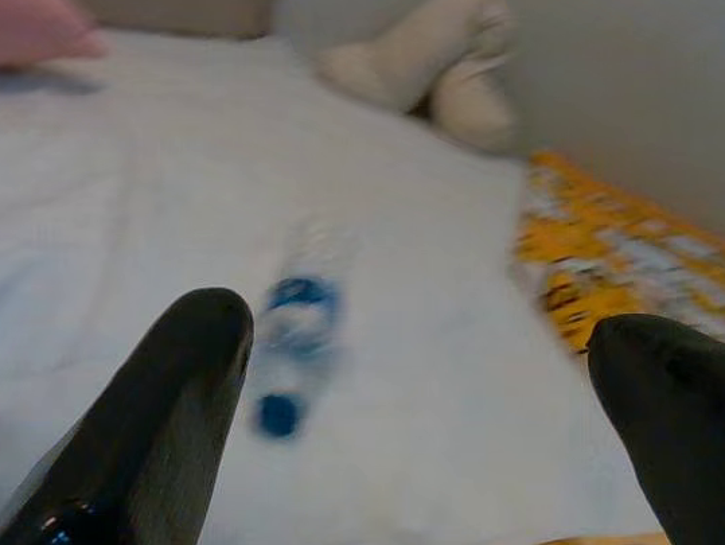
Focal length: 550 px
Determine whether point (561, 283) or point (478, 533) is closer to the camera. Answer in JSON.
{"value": "point (478, 533)"}
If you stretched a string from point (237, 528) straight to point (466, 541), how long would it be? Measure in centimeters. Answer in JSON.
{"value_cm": 13}
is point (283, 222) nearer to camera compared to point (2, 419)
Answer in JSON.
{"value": false}
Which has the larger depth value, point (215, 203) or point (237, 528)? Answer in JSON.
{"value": "point (215, 203)"}
